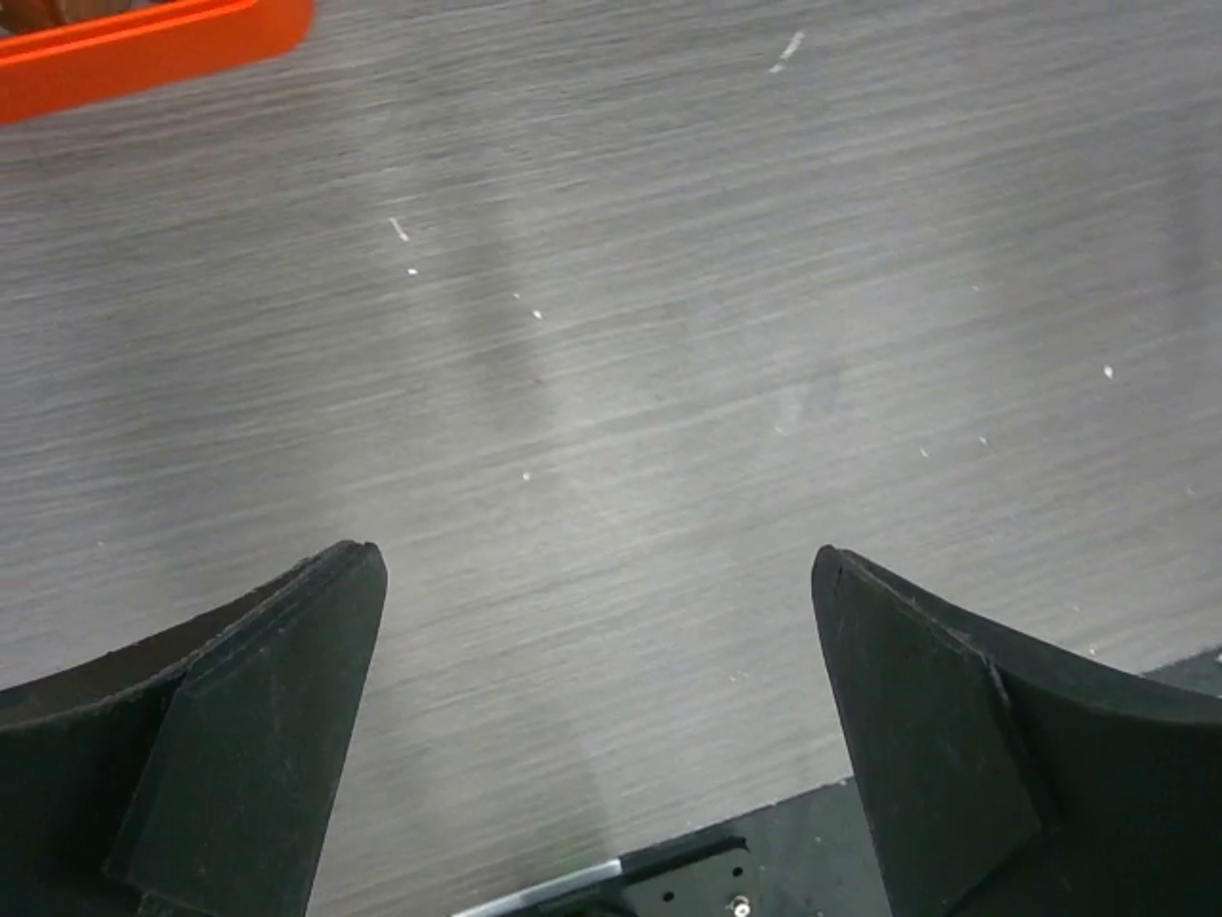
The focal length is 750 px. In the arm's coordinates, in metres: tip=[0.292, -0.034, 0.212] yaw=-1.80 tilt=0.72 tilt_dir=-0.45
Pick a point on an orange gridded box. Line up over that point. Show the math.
Orange gridded box: at (58, 67)
Spot straight below the gripper: (516, 427)
Error right in the picture ≈ -0.153 m
Error up in the picture ≈ 0.130 m
Picture right, in the arm's axes = (cos(yaw), sin(yaw)) = (cos(-1.80), sin(-1.80)) = (-0.227, -0.974)
Picture up, in the arm's axes = (-sin(yaw), cos(yaw)) = (0.974, -0.227)
Move = error right × picture right + error up × picture up = -0.153 × (-0.227, -0.974) + 0.130 × (0.974, -0.227) = (0.161, 0.120) m
Goal = tip + move = (0.292, -0.034) + (0.161, 0.120) = (0.453, 0.086) m
Length of the move = √(0.161² + 0.120²) = 0.201 m
Lined up before moving (within 0.02 m)? 0.201 ≥ 0.02, so no
